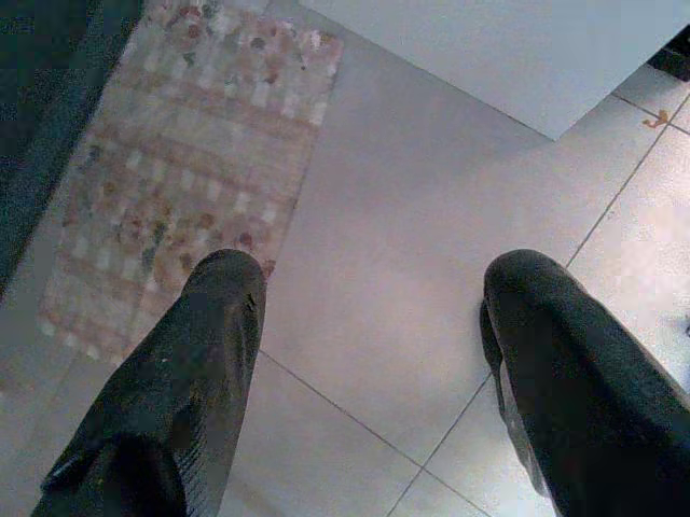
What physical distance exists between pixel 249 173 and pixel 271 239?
0.338ft

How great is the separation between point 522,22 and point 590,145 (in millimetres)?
266

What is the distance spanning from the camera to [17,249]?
735mm

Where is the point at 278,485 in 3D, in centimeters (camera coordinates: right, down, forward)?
(-10.3, 34.1, 66.3)

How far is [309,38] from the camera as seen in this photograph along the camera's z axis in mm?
634

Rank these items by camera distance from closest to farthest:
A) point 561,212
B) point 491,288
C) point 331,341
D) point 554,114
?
point 491,288, point 554,114, point 561,212, point 331,341

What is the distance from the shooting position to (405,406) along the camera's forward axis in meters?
0.622

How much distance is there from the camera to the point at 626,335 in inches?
2.66

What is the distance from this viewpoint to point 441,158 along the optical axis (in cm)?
60.1

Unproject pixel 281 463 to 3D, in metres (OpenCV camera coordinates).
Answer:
(-0.098, 0.307, 0.661)

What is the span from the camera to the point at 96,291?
2.350 ft

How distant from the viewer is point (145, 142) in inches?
27.20

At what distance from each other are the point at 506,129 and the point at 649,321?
30.3cm

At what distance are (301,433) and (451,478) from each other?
22.1 centimetres

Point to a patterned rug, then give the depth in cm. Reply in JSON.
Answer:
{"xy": [184, 162], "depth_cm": 67.7}

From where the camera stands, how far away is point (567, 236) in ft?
1.875

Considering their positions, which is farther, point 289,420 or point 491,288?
point 289,420

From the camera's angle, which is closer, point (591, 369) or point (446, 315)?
point (591, 369)
